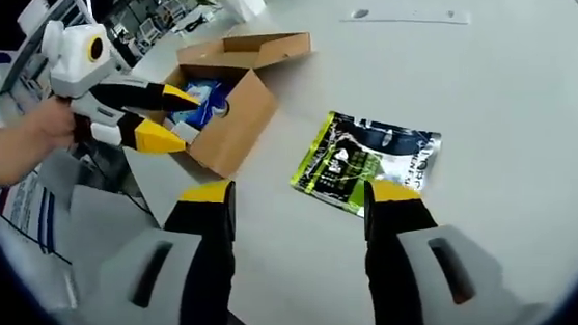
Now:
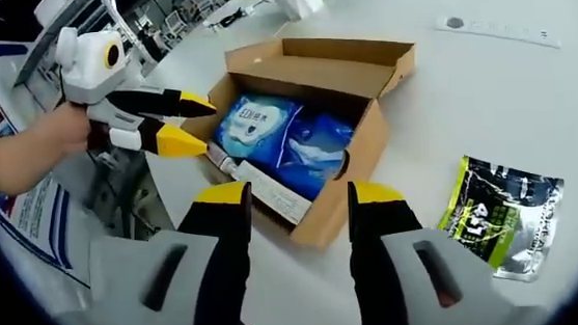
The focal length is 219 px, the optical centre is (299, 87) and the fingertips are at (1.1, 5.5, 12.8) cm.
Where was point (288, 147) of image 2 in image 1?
[210, 110]
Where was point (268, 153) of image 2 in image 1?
[196, 115]
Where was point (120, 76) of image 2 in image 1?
[104, 70]
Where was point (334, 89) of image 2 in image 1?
[234, 67]
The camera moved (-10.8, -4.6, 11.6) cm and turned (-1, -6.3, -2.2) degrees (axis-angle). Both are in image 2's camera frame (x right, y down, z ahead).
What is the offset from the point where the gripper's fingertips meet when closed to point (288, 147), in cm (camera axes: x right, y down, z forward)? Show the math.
Match in image 1: (210, 110)
Lens distortion: too large to triangulate
Estimated depth ≈ 27.1 cm
Right of the camera ≈ -1.4 cm
Down from the camera ≈ 7.6 cm
Offset = (right, down, depth) − fingertips = (-1.4, 7.6, 27.1) − (1.1, 5.5, 12.8) = (-2.5, 2.1, 14.3) cm
If I closed now, would that point be between the fingertips? no
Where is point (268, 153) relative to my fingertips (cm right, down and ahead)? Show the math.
Match in image 1: (196, 115)
Lens distortion: small
Without the rotation = (196, 115) rotated by (1, 6.3, 2.2) degrees = (223, 107)
Disparity in y = 107 − 153 = -46 px
Pixels from centre = 107 − 87 = 20 px
Depth = (focal length × move down − pixels from centre × move ahead) ÷ disparity = (219 × (-4.6) − 20 × 11.6) ÷ (-46) = (-1007.4 − 232) ÷ (-46) = -1239.4 ÷ (-46) = 26.9 cm
Right of the camera ≈ -4.0 cm
Down from the camera ≈ 8.4 cm
Offset = (right, down, depth) − fingertips = (-4.0, 8.4, 26.9) − (1.1, 5.5, 12.8) = (-5.1, 2.9, 14.1) cm
If I closed now, would that point be between the fingertips? no
